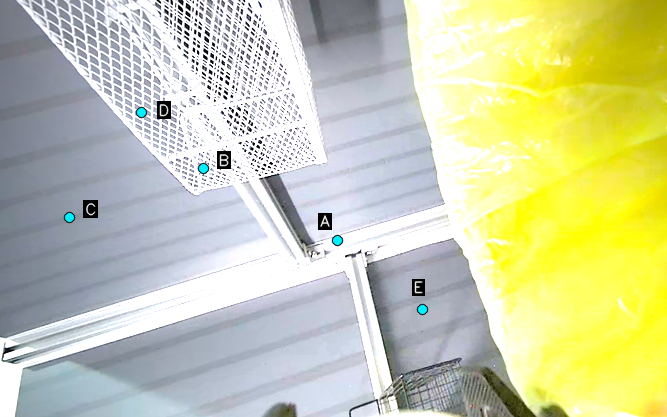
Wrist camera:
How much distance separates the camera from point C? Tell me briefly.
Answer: The z-distance from the camera to point C is 58.0 centimeters.
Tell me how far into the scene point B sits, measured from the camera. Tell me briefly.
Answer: From where the picture was taken, point B is about 33.0 centimeters away.
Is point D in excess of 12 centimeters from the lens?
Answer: yes
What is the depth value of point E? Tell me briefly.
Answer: Point E appears at a camera distance of 71.3 centimeters.
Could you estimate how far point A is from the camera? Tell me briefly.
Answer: The distance from the camera to point A is 75.7 centimeters.
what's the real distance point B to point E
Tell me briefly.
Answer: The segment joining point B and point E has a length of 48.8 centimeters.
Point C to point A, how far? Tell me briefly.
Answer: Measured in 3D, the distance from point C to point A is 36.1 centimeters.
